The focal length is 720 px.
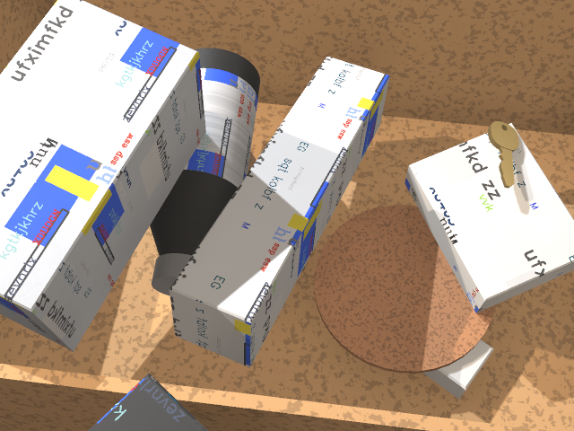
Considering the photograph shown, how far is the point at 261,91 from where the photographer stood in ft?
1.647

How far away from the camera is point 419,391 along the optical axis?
0.403 meters

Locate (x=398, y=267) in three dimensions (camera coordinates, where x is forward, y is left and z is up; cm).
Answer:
(41.7, -6.5, -3.0)

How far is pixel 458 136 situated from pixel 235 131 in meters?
0.181

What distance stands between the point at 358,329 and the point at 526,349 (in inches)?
4.03

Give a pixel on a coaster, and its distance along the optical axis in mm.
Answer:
(395, 294), 409 mm

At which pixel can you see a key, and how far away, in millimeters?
[506,146], 403 millimeters

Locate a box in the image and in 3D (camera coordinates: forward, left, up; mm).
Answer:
[493, 220], at (395, -114, -3)

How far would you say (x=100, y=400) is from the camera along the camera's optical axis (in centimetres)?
29.3

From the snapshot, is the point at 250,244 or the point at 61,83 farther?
the point at 250,244

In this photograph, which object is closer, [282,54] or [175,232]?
[175,232]

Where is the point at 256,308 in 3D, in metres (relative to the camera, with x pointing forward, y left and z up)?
(0.314, 0.013, -0.041)

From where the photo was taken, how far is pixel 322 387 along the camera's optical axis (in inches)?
15.86

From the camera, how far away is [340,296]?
409mm

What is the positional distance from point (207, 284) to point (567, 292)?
0.782ft

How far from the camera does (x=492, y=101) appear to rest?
0.484 metres

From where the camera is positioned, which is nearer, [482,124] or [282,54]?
[282,54]

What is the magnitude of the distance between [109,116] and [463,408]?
24.8 cm

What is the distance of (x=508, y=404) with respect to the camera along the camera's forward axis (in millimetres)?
400

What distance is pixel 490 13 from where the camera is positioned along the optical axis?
1.380 ft
